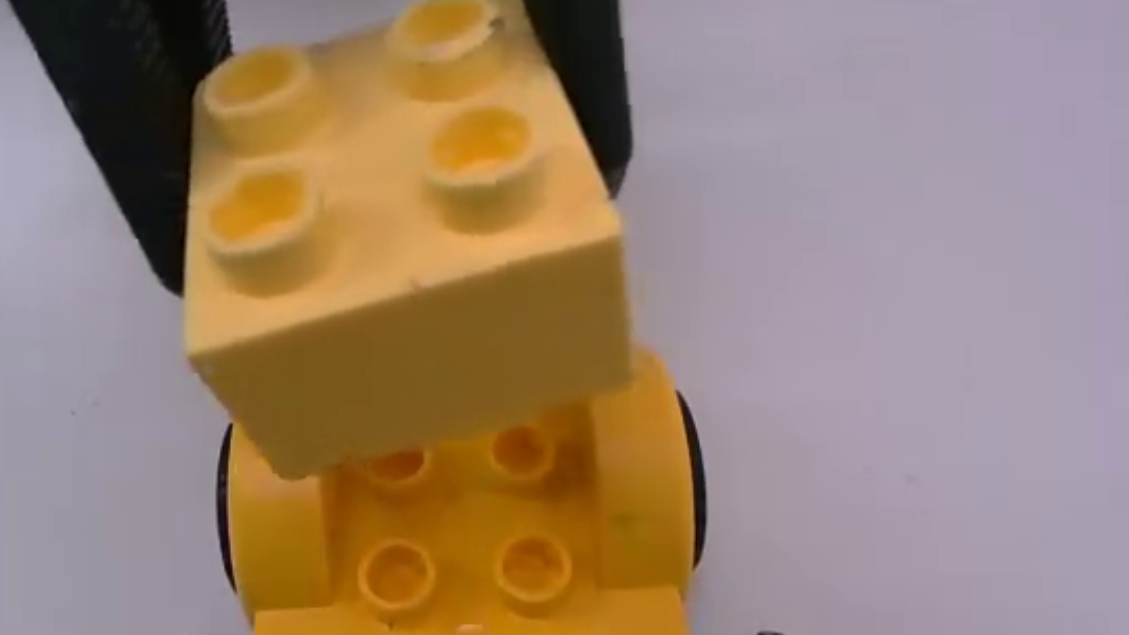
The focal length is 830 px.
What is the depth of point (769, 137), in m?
0.178
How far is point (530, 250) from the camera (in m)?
0.060
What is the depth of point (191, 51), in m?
0.091
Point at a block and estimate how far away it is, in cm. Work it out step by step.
Location: (405, 237)
Edges: (184, 298), (597, 171)
Apparent size = sqrt((597 - 184)^2 + (298 - 171)^2) = 432 px
True size ≈ 3.3 cm
Distance from the camera = focal length * true size / apparent size = 830 * 3.3 / 432 = 6.3 cm
